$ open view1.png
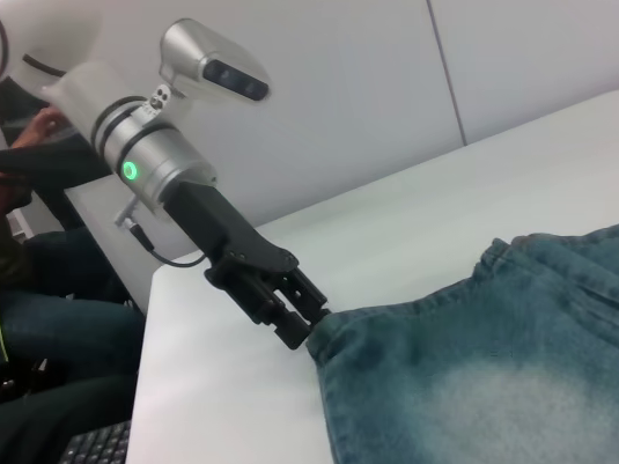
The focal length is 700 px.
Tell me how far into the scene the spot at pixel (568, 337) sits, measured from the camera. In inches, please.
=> About 16.0 in
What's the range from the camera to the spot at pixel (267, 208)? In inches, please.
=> About 33.0 in
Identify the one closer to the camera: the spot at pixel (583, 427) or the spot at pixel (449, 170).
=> The spot at pixel (583, 427)
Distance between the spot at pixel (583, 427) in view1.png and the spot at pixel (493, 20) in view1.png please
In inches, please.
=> About 22.5 in
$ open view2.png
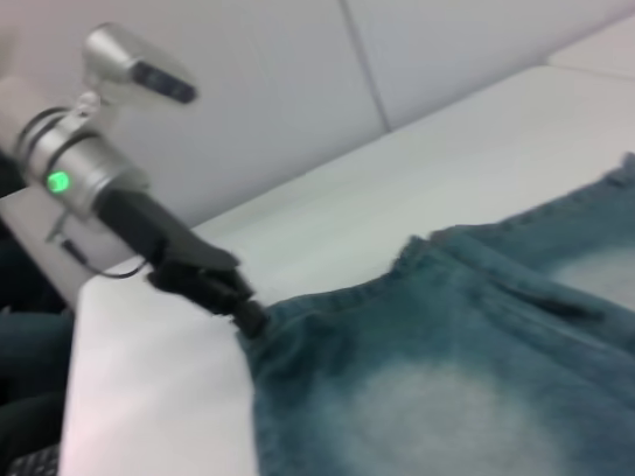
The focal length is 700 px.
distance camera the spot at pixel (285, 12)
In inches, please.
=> About 30.5 in
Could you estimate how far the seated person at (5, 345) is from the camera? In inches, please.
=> About 63.4 in
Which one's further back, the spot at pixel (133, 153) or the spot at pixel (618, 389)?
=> The spot at pixel (133, 153)
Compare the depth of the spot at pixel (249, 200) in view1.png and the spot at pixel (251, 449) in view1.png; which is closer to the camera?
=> The spot at pixel (251, 449) in view1.png
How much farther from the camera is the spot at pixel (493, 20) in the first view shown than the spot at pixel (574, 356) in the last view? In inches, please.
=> 16.6 in
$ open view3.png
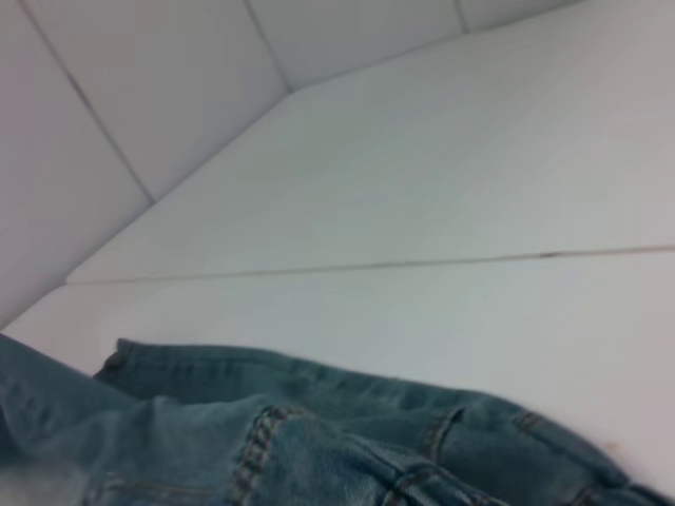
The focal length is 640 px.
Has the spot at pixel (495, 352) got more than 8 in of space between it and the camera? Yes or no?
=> Yes
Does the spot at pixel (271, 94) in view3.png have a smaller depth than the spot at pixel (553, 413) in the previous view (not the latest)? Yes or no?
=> No
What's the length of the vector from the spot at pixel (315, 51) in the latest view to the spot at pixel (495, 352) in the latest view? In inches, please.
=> About 34.0 in
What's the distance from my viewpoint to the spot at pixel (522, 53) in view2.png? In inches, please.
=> About 34.3 in
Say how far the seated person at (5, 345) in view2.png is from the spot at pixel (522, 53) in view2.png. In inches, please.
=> About 51.0 in
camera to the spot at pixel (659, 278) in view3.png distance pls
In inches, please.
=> About 13.9 in
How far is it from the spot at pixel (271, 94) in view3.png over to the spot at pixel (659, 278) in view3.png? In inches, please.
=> About 37.8 in
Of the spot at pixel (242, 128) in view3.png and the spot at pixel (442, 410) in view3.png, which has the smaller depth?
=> The spot at pixel (442, 410) in view3.png
